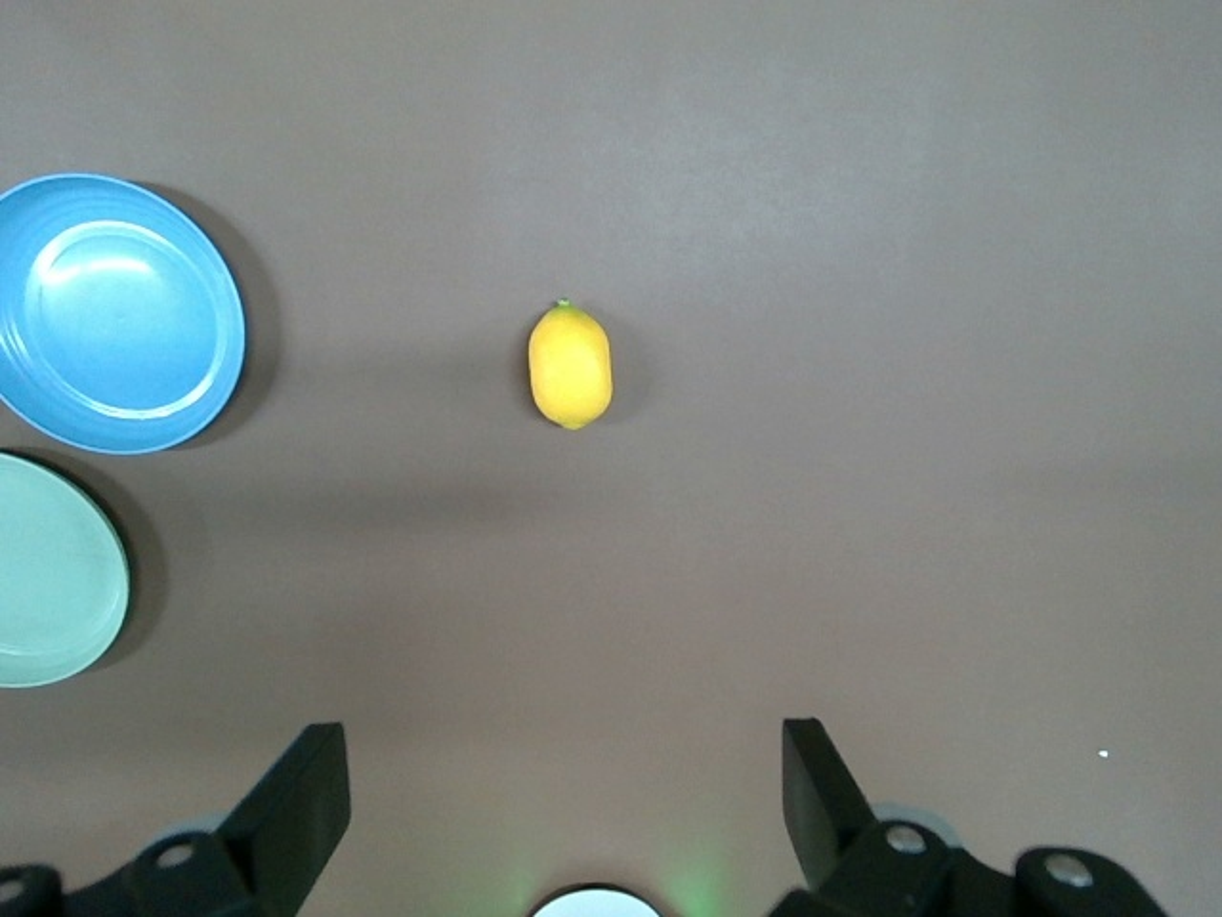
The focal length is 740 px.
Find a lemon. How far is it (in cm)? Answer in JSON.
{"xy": [569, 369], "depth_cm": 51.2}
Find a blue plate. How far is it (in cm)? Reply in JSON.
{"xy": [115, 316], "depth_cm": 53.9}
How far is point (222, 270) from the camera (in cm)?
52.5
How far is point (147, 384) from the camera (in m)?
0.551
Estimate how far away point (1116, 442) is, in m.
0.605
